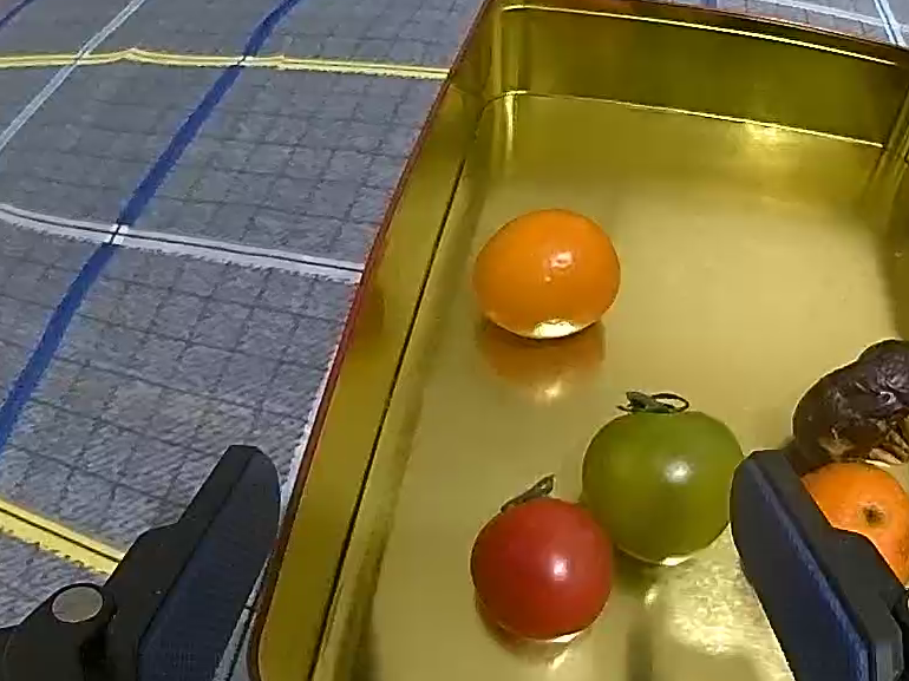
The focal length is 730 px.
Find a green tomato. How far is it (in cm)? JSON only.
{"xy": [659, 466], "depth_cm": 14.9}
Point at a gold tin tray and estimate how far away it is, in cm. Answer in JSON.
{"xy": [803, 195], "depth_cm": 24.6}
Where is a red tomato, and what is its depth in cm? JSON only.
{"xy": [541, 557], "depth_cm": 13.8}
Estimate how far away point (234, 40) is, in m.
0.321
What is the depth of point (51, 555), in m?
0.159
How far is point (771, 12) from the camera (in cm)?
33.8
